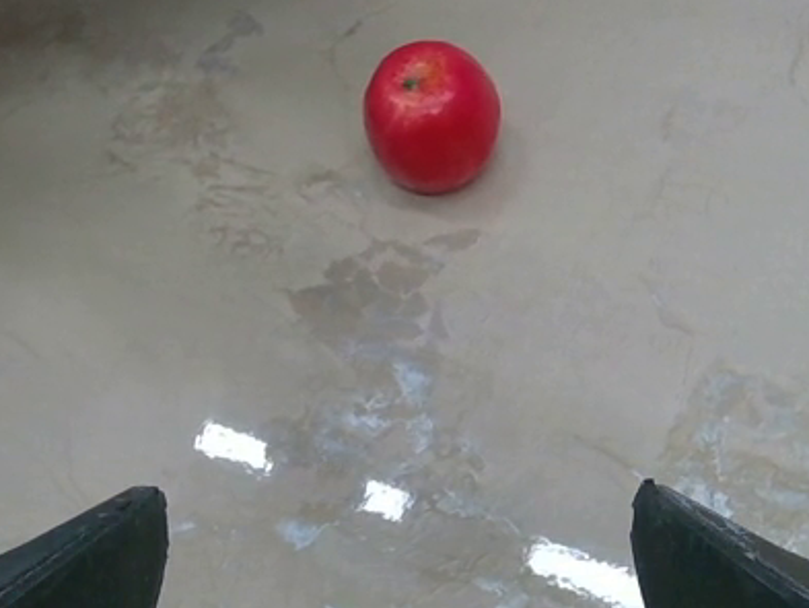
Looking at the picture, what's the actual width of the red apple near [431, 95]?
~2.9in.
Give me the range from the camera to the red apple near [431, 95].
~16.7in.
